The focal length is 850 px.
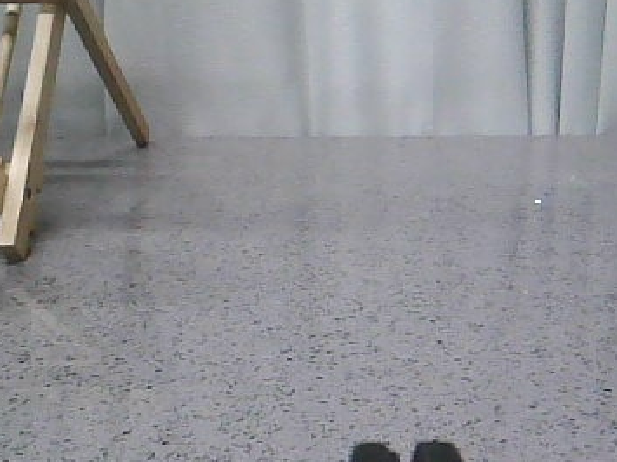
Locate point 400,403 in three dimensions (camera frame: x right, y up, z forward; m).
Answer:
(0.035, -0.067, 0.327)

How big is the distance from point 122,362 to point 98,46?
1.074 feet

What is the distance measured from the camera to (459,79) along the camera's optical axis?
748mm

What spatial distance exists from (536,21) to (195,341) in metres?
0.484

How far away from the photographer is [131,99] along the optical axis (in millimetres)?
716

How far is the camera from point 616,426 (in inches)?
11.81

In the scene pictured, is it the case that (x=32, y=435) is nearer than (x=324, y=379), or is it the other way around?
(x=32, y=435)

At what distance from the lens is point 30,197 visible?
518 mm

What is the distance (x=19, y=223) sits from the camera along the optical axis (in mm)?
500

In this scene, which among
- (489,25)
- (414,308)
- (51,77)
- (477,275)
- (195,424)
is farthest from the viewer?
(489,25)

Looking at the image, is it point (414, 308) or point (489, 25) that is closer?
point (414, 308)

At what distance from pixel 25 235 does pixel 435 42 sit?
39.3 cm

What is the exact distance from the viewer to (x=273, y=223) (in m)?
0.549

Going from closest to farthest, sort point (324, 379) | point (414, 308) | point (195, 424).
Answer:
point (195, 424)
point (324, 379)
point (414, 308)

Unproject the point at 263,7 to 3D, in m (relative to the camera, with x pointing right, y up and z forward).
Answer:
(-0.037, 0.190, 0.751)

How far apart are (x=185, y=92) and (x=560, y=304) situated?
0.469 m

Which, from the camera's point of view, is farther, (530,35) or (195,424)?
(530,35)

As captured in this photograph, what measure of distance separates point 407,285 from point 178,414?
15.2 cm

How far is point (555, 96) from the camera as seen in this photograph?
74.7 cm

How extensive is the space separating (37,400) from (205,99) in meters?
0.470

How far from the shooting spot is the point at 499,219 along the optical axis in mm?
532

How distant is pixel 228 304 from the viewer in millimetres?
428

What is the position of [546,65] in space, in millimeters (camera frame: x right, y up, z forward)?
(209, 146, 742)
